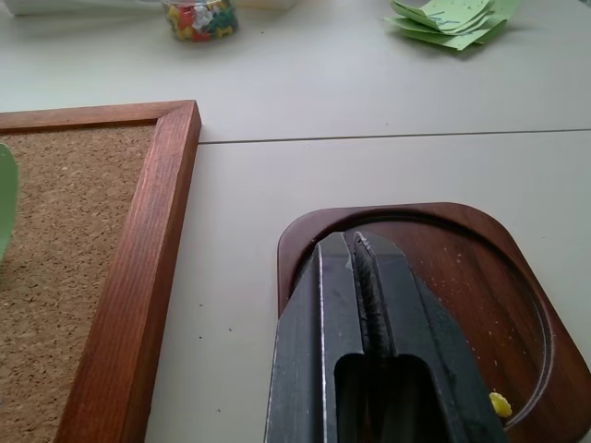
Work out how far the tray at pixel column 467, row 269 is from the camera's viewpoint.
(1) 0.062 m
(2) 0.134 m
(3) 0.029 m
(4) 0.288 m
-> (2) 0.134 m
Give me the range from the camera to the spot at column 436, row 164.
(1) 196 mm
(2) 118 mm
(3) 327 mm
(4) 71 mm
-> (1) 196 mm
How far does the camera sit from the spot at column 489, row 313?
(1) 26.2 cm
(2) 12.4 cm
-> (2) 12.4 cm
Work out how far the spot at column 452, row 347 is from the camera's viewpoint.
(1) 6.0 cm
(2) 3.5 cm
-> (1) 6.0 cm
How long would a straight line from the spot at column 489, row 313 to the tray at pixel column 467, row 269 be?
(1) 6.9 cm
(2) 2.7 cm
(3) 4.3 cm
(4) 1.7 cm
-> (4) 1.7 cm
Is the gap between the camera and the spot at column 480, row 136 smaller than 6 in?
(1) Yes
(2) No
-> (2) No
